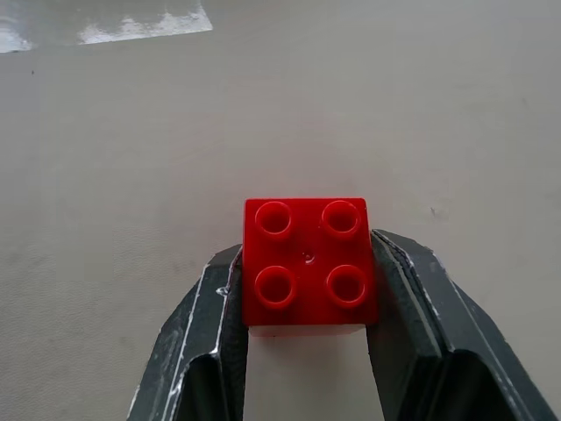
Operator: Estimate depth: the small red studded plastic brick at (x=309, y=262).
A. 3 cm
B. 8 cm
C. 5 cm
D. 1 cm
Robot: B
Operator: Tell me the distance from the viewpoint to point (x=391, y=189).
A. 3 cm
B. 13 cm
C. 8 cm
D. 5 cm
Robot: B
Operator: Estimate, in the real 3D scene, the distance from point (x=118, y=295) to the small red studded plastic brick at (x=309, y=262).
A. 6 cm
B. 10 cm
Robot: A
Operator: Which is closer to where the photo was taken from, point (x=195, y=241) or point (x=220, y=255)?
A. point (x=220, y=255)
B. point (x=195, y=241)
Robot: A
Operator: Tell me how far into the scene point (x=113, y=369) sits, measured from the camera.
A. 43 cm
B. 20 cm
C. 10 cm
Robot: C
